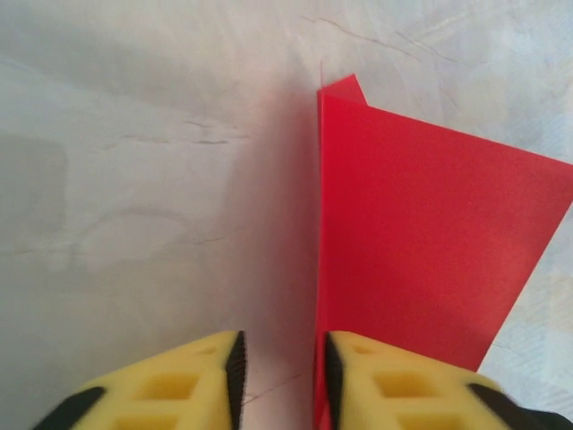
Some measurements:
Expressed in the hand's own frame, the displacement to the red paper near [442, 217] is 6.2 centimetres right, 1.3 centimetres up and 5.3 centimetres forward.
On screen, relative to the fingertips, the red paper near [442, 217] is higher.
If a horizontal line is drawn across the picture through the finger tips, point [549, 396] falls below it.
